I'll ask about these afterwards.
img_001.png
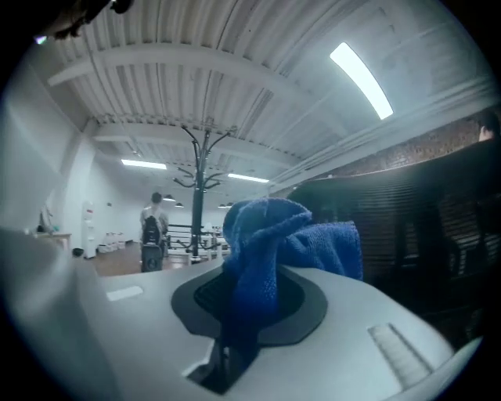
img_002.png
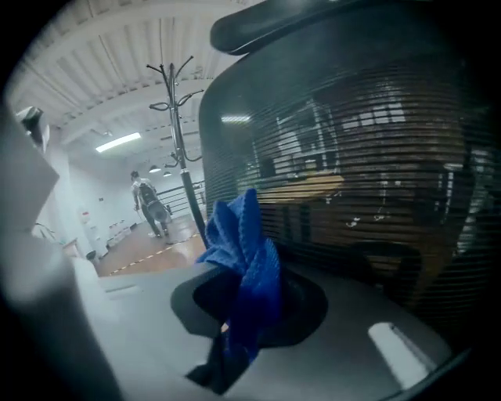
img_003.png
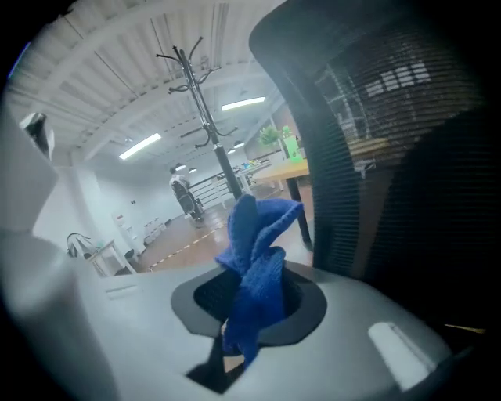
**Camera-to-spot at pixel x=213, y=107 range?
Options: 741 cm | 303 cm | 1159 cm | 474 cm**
303 cm

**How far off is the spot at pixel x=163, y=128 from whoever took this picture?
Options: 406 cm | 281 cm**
281 cm

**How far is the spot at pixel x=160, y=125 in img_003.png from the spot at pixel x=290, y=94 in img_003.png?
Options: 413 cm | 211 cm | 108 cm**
413 cm

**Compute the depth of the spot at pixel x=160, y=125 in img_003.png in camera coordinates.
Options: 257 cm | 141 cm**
257 cm

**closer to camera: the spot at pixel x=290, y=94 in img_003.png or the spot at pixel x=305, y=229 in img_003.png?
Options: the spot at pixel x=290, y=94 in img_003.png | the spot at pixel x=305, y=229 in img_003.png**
the spot at pixel x=290, y=94 in img_003.png

